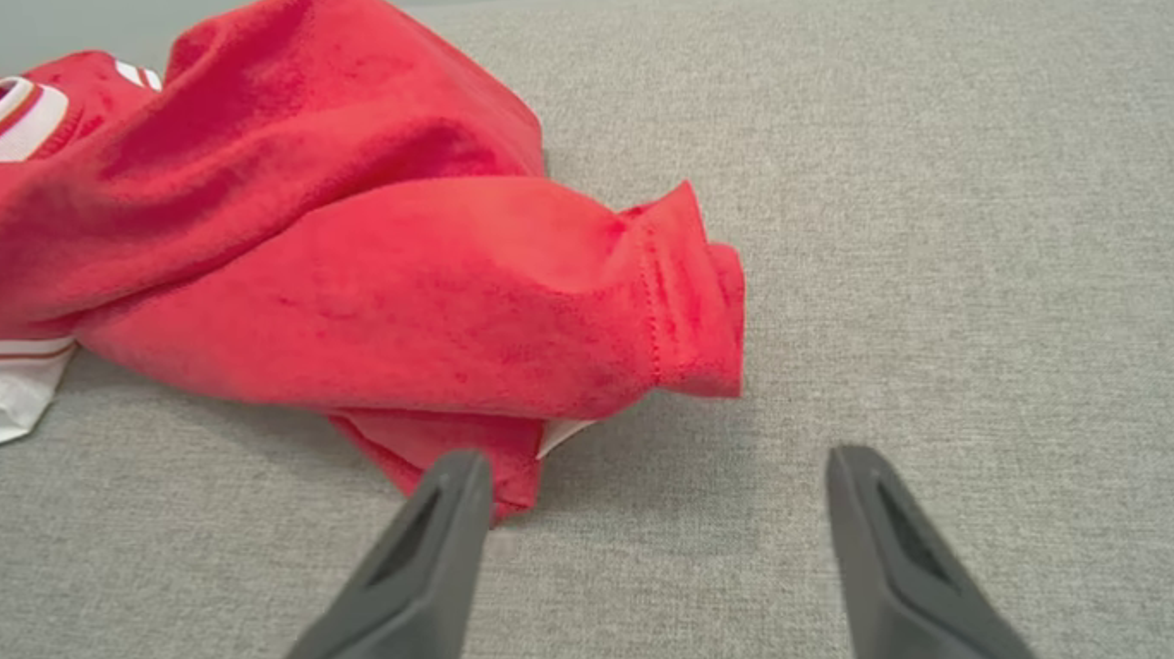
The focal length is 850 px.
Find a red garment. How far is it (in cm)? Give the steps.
Pixel: (302, 241)
Endpoints: (161, 380), (255, 3)
Size in the image = √((255 − 161)² + (380 − 3)²) = 389 px
Actual size ≈ 10.6 cm
Distance = focal length × actual size / size in the image = 850 × 10.6 / 389 = 23.2 cm
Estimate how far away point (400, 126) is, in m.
0.218
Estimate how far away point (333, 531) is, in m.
0.229
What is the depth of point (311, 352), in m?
0.207
